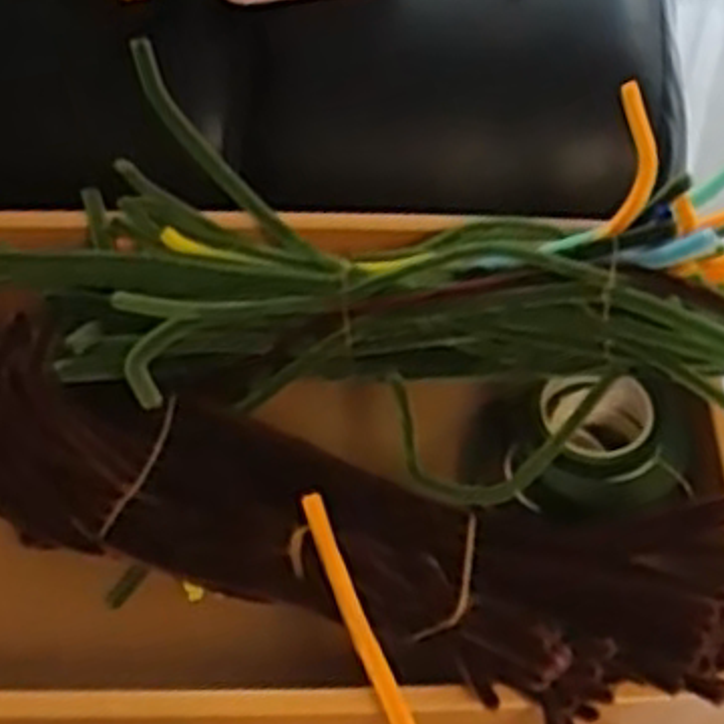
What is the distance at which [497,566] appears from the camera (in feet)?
1.444

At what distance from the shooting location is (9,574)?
513 mm

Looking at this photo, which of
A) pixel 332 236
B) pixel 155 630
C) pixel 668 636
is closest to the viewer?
pixel 668 636

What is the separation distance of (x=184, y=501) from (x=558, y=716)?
0.171m

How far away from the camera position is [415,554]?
444mm

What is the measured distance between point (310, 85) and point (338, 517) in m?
0.263

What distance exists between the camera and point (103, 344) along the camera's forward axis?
1.615 feet

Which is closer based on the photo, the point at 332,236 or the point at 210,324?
the point at 210,324

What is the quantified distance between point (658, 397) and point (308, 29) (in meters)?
0.273

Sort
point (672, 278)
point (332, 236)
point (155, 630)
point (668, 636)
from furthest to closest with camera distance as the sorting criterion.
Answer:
point (332, 236) → point (155, 630) → point (672, 278) → point (668, 636)

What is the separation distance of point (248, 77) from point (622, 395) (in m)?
0.259

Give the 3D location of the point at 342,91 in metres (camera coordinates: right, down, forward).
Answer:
(-0.010, -0.143, 0.624)

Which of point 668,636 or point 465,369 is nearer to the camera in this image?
point 668,636

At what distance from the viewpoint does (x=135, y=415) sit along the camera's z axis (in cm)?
47.9

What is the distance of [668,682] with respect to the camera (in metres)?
0.399

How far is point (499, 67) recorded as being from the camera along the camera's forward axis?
621mm

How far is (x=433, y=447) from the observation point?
55.5cm

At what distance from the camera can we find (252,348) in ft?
1.681

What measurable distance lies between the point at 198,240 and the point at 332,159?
122 mm

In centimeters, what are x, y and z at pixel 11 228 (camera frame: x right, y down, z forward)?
(-15.8, -6.0, 54.6)

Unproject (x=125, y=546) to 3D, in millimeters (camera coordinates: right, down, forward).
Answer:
(-93, 73, 476)

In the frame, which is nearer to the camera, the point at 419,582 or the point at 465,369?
the point at 419,582

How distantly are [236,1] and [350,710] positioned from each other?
0.369 metres
